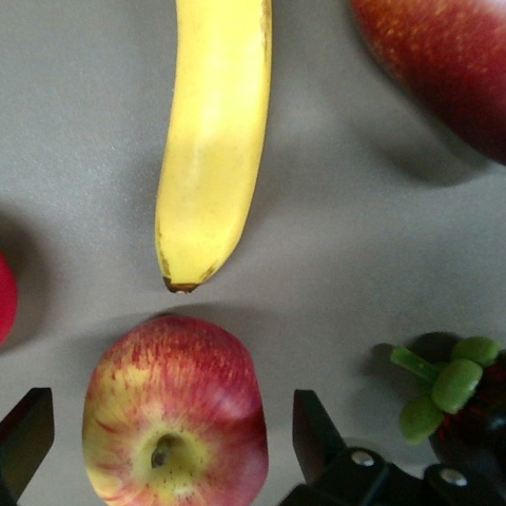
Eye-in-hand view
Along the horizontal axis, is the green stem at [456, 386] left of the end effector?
No
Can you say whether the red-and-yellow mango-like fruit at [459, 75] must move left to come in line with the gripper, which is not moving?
Yes
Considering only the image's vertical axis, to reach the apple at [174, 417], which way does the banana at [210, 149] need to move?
Down
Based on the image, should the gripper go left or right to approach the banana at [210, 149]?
Right
